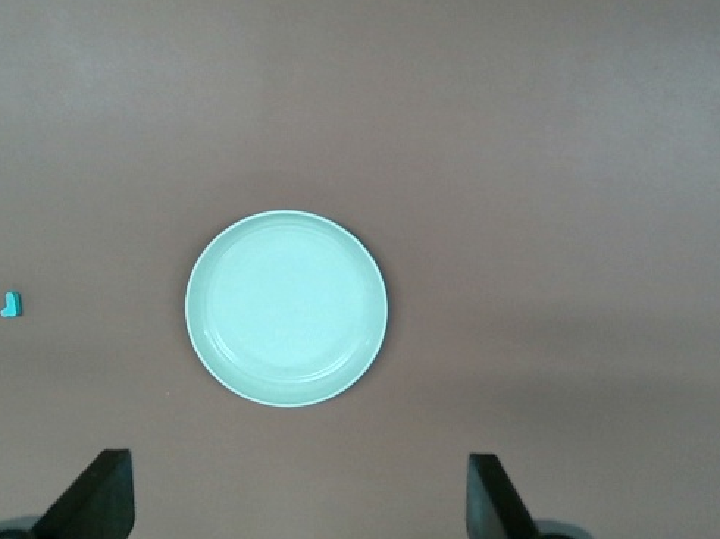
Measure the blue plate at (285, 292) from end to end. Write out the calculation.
True size ≈ 19.9 cm
Edge pixels: (185, 308), (387, 308)
Apparent size = 387 - 185 = 202 px
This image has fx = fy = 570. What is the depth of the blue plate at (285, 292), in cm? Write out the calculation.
Depth = focal length * true size / apparent size = 570 * 19.9 / 202 = 56.2 cm
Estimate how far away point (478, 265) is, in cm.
57.5
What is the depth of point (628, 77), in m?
0.546
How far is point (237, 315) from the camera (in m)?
0.580
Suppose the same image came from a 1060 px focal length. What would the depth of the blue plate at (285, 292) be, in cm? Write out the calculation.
Depth = focal length * true size / apparent size = 1060 * 19.9 / 202 = 104.4 cm
